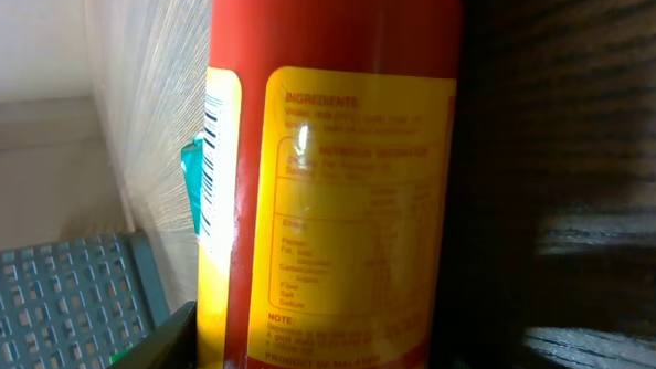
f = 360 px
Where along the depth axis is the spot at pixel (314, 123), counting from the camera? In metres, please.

~0.061 metres

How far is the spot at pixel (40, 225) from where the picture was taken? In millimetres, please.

~851 millimetres

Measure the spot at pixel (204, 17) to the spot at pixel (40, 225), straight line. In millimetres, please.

~956 millimetres

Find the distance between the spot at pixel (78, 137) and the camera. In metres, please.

~0.917 metres

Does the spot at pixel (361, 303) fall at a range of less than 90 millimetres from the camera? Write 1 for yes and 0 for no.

1

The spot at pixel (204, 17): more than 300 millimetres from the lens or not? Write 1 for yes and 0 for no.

0

